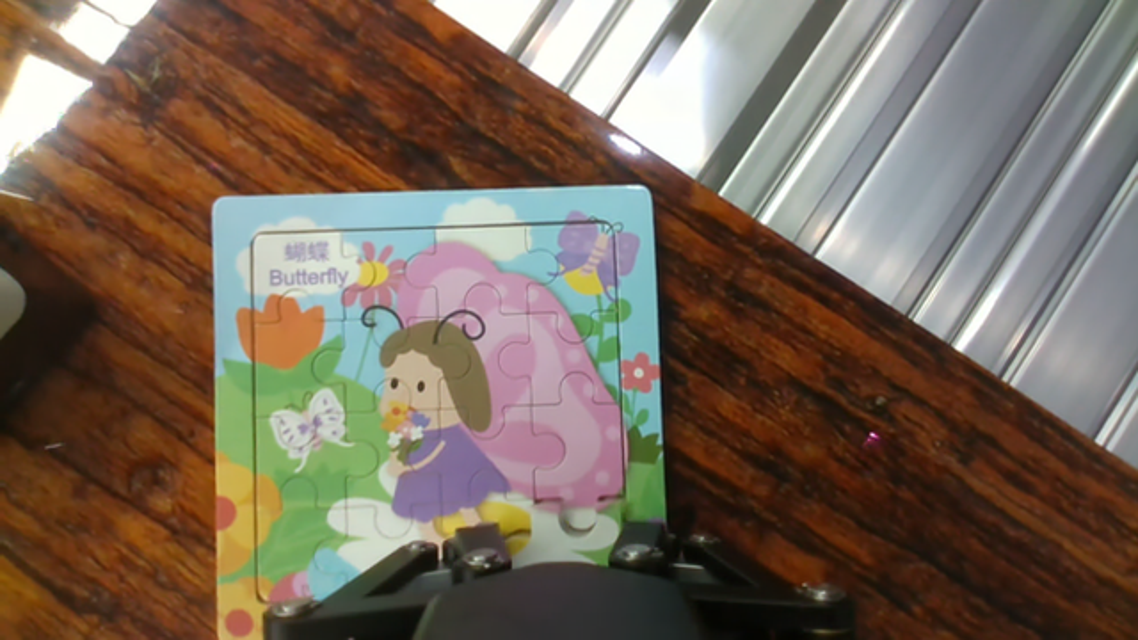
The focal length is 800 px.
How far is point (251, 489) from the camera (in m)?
0.27
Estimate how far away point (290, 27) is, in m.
0.28
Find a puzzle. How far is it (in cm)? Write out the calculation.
Location: (436, 328)
Opposite edges: (218, 417), (661, 404)
Size in the image = sqrt((661 - 218)**2 + (417 - 404)**2) = 443 px
Real size ~ 14.8 cm
Depth = focal length * real size / size in the image = 800 * 14.8 / 443 = 26.7 cm
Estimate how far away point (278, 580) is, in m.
0.27
